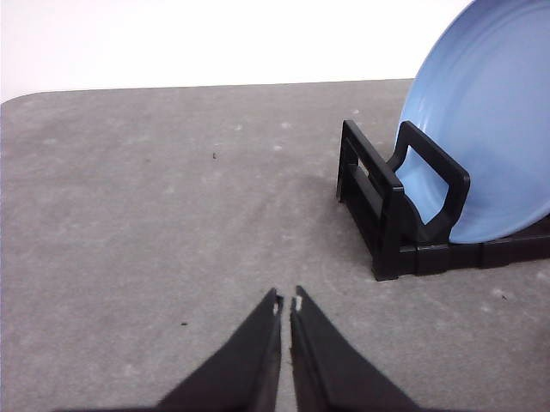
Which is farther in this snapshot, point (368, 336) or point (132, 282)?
point (132, 282)

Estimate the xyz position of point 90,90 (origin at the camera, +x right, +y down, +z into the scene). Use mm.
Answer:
(-340, -200, 683)

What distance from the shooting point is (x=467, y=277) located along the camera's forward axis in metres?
0.292

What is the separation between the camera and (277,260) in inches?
12.18

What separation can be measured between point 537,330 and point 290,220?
0.200 m

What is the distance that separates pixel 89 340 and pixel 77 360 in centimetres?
1.5

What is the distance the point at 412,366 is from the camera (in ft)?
0.755

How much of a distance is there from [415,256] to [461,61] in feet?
0.594

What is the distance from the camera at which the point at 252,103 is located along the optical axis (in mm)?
621

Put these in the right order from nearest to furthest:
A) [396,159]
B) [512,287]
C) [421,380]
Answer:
[421,380], [512,287], [396,159]

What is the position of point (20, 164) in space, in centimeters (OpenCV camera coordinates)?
(-30.6, -4.7, 45.2)

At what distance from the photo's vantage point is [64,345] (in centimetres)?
24.5

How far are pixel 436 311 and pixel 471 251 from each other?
5.6cm

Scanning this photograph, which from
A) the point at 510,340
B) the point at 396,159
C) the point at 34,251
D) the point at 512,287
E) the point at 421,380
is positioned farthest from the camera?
the point at 396,159

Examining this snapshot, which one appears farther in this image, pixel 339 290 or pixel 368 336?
pixel 339 290

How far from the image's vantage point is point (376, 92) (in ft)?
2.170

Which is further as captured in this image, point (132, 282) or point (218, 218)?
point (218, 218)

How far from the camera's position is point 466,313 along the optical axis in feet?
0.863

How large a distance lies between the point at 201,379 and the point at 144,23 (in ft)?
2.255

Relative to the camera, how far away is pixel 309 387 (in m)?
0.079

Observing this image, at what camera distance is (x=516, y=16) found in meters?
0.292

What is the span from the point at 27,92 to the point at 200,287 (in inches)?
24.14

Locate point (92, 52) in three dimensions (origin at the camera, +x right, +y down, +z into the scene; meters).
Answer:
(-0.324, -0.256, 0.656)
